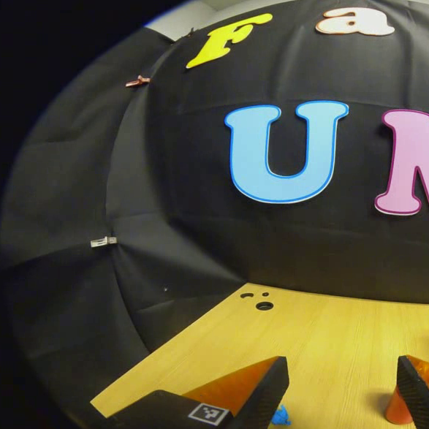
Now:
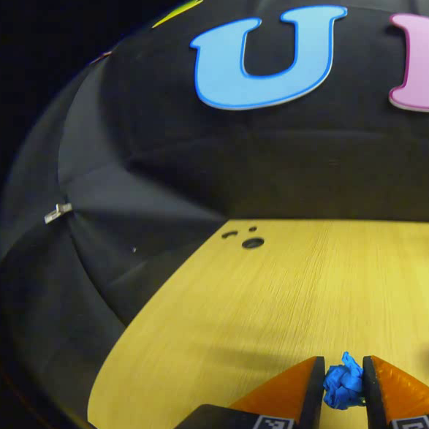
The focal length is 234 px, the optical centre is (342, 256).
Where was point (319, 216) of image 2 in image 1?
[317, 291]
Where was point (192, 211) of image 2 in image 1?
[218, 270]
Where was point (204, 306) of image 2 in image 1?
[222, 346]
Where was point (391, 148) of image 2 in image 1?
[375, 244]
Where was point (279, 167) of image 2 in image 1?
[290, 251]
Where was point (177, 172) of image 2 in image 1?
[211, 239]
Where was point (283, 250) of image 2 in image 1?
[287, 314]
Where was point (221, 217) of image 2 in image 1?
[241, 279]
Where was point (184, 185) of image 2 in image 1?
[215, 250]
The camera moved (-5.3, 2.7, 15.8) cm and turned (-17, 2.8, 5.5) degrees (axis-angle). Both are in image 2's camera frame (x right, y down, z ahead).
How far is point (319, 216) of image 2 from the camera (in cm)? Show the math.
Same point in image 1: (317, 291)
Lens distortion: too large to triangulate
Estimated depth ≈ 55.4 cm
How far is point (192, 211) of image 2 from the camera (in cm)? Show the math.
Same point in image 1: (218, 270)
Lens distortion: too large to triangulate
Estimated depth ≈ 51.3 cm
